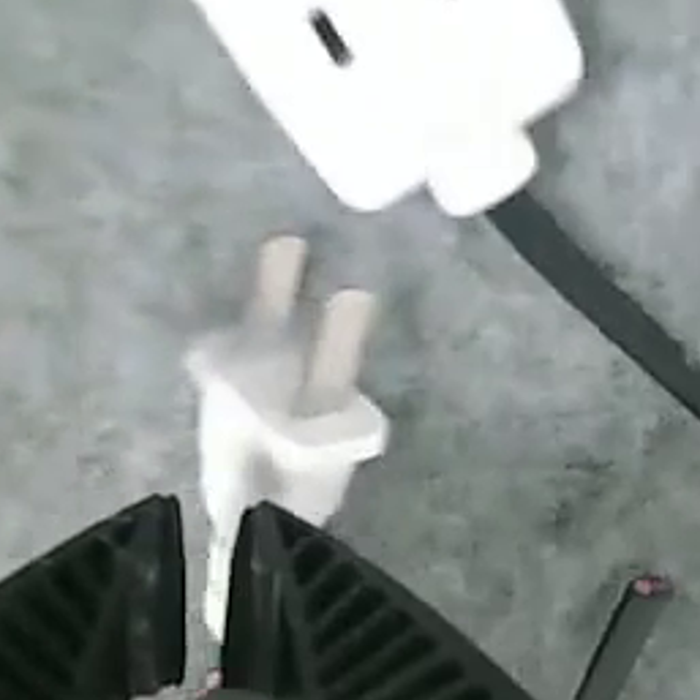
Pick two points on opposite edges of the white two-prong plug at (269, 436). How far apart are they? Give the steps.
True size ≈ 2.3 cm
Opposite edges: (200, 442), (385, 428)
Size in pixels = √((385 - 200)² + (442 - 428)²) = 186 px
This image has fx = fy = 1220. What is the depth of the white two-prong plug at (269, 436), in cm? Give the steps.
Distance from the camera = focal length × true size / size in pixels = 1220 × 2.3 / 186 = 15.1 cm
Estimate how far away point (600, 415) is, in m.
0.156
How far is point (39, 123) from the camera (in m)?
0.139
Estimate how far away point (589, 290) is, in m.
0.148
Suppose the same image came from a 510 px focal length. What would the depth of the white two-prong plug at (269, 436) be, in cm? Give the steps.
Distance from the camera = focal length × true size / size in pixels = 510 × 2.3 / 186 = 6.3 cm
